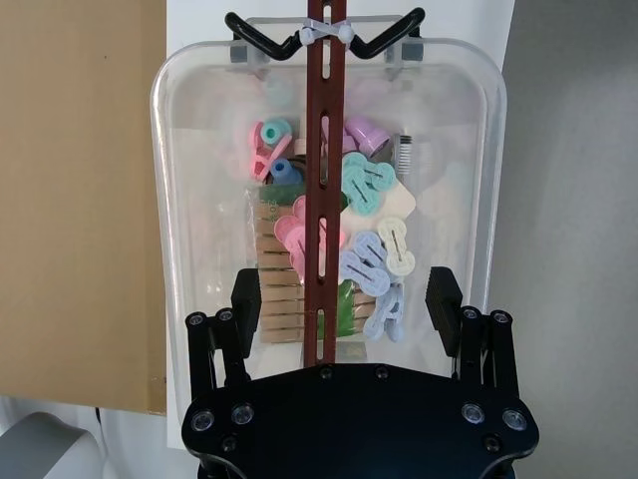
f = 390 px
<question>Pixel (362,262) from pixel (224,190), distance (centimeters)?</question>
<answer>15.0</answer>
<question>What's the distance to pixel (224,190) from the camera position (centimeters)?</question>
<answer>38.0</answer>
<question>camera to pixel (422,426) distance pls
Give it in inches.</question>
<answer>4.1</answer>
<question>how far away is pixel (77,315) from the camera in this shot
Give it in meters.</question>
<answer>0.465</answer>
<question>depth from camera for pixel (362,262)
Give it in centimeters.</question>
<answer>36.8</answer>
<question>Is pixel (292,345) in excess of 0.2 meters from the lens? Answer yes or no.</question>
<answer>Yes.</answer>
